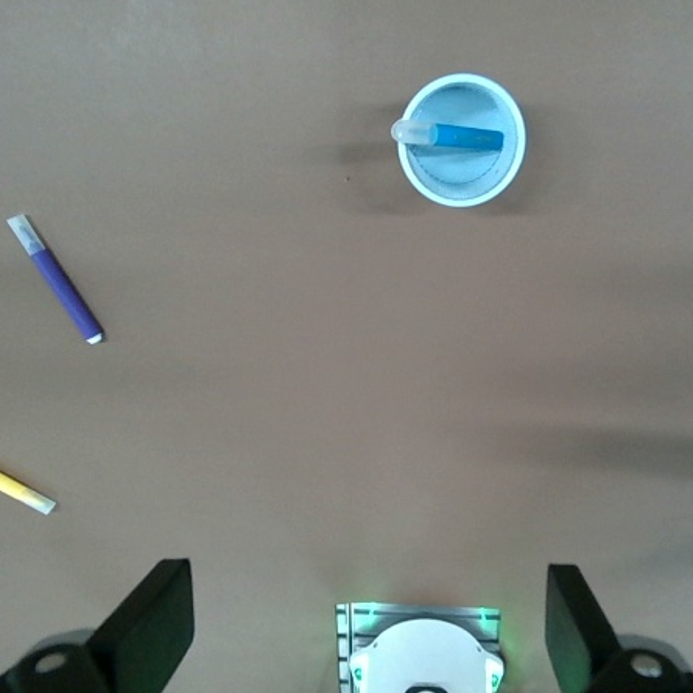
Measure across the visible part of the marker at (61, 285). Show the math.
True span ≈ 13.5 cm
Endpoints: (15, 216), (99, 342)
Apparent span = sqrt((99 - 15)^2 + (342 - 216)^2) = 151 px
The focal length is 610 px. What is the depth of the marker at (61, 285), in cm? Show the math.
Distance = focal length * true span / apparent span = 610 * 13.5 / 151 = 54.5 cm
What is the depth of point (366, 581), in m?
0.700
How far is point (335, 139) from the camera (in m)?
0.522
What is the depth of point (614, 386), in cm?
59.8
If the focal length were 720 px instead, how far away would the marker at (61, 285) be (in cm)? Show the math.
Distance = focal length * true span / apparent span = 720 * 13.5 / 151 = 64.4 cm
